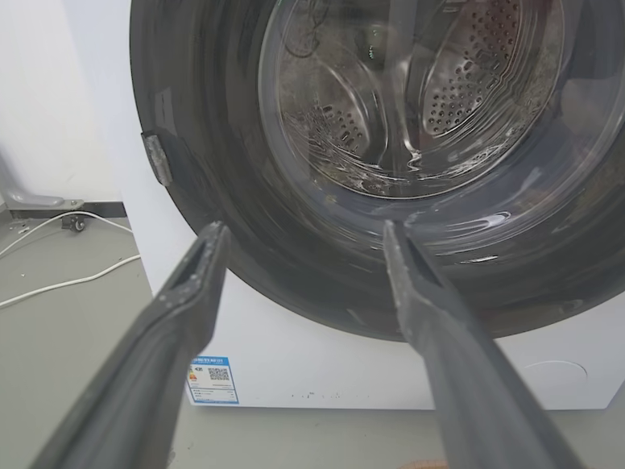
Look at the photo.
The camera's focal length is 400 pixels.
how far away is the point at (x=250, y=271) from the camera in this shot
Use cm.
41.1 cm

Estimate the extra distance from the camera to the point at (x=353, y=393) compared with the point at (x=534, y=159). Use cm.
20.3 cm

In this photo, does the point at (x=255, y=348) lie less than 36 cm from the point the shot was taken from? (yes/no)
no

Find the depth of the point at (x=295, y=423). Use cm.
62.5 cm

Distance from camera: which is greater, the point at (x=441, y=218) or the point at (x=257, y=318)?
the point at (x=257, y=318)

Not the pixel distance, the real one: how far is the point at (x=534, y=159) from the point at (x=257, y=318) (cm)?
35.2 cm

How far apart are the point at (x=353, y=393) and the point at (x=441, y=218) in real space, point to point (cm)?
30.2 cm

